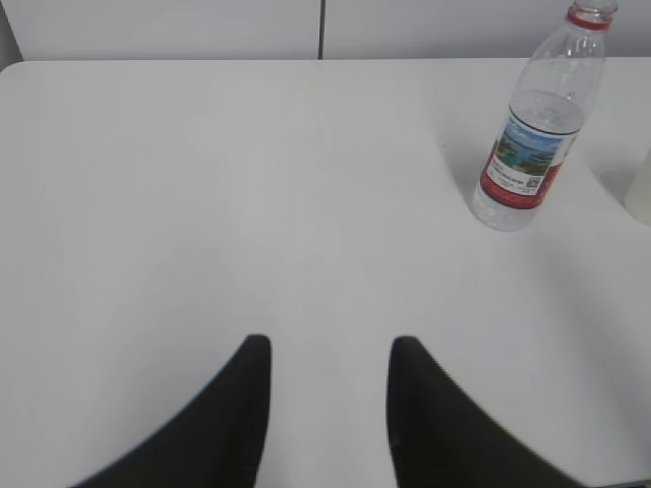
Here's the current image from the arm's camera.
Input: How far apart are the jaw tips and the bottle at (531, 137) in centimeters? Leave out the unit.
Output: 35.7
